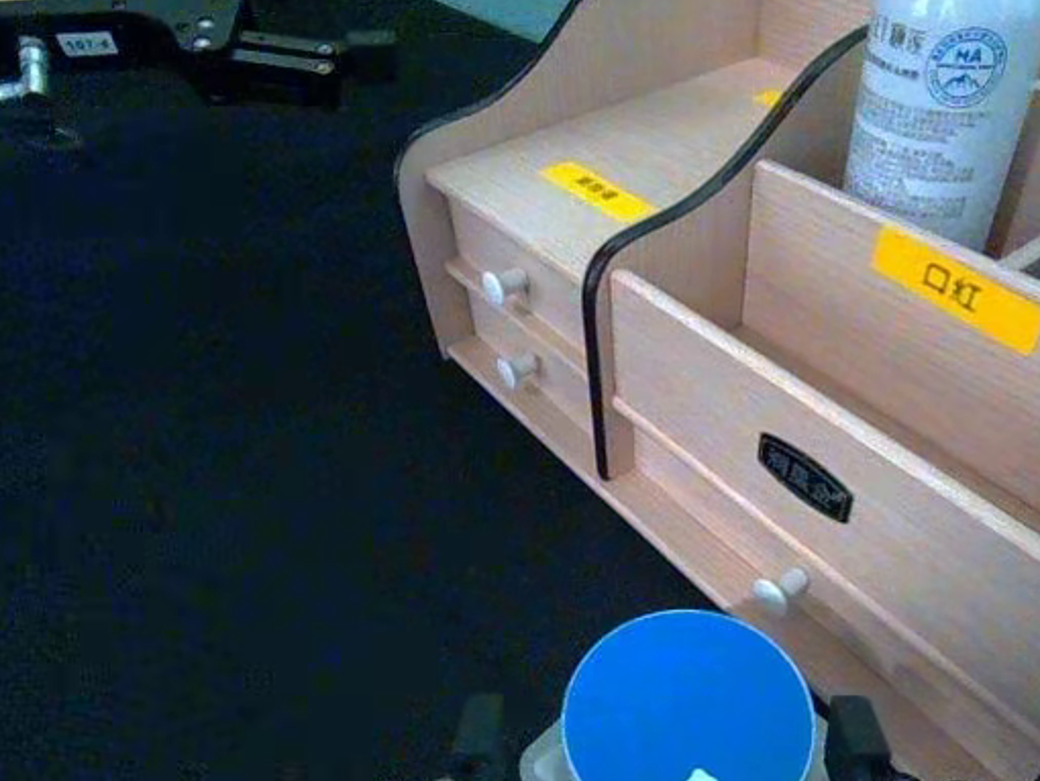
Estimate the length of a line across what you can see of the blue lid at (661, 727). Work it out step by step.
Physical span ≈ 5.2 cm
Endpoints: (563, 727), (814, 727)
Apparent span = 814 - 563 = 251 px
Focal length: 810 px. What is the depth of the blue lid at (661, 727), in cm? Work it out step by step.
Distance = focal length · physical span / apparent span = 810 · 5.2 / 251 = 16.8 cm
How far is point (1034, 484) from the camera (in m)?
0.21
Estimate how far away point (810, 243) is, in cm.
23.9
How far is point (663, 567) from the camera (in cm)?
26.7
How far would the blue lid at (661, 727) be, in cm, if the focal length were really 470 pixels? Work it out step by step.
Distance = focal length · physical span / apparent span = 470 · 5.2 / 251 = 9.7 cm
